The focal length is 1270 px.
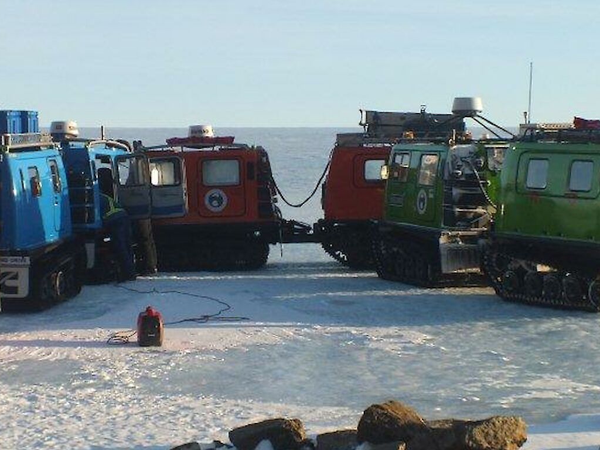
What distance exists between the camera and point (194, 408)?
36.6 ft

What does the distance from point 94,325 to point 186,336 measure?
147cm

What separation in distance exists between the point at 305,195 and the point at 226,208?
17869mm

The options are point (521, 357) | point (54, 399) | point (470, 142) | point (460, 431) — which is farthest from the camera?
point (470, 142)

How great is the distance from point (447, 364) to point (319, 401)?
2280 millimetres

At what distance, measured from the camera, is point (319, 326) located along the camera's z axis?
51.1 ft

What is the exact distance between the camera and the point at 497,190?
1897 cm

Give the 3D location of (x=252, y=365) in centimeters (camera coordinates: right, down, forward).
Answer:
(-49, 146, 1314)

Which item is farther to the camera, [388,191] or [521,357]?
[388,191]

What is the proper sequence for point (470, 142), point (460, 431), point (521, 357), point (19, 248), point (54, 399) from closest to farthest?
point (460, 431) < point (54, 399) < point (521, 357) < point (19, 248) < point (470, 142)

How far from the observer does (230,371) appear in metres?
12.8

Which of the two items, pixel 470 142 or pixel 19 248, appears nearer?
pixel 19 248

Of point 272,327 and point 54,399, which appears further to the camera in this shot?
point 272,327

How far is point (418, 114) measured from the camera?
23.4 meters

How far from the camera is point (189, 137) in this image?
2299 centimetres

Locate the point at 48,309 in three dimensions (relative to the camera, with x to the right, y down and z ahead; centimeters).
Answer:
(-340, 114, 1705)

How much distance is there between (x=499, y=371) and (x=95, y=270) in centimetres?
858

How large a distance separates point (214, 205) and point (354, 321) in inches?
256

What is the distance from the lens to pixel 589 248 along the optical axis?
1682cm

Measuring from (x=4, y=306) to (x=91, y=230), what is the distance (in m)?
3.15

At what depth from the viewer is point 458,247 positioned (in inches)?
733

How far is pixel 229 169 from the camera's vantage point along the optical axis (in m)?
22.0

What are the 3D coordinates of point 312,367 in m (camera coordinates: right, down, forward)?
(0.12, 1.46, 13.08)
